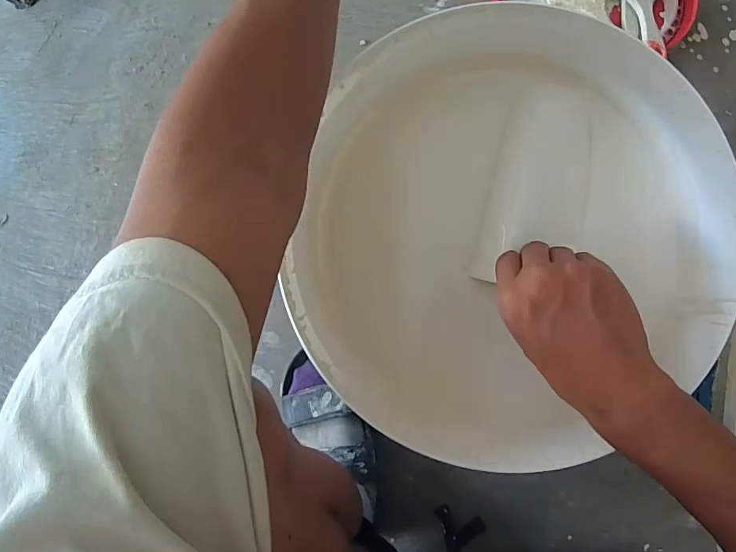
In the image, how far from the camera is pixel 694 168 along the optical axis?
0.276m

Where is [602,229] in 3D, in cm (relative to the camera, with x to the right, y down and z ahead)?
(17.9, -3.9, 34.5)

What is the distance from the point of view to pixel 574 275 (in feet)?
0.827

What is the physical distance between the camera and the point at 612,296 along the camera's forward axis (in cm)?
24.6

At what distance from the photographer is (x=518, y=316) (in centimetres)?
25.8

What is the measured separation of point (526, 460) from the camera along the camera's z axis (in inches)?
10.52

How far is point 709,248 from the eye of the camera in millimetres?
279

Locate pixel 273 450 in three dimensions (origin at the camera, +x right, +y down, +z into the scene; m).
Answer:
(-0.043, 0.074, 0.200)

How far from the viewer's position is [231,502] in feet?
0.444

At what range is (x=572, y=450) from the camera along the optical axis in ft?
0.882

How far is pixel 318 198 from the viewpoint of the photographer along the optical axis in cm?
34.5
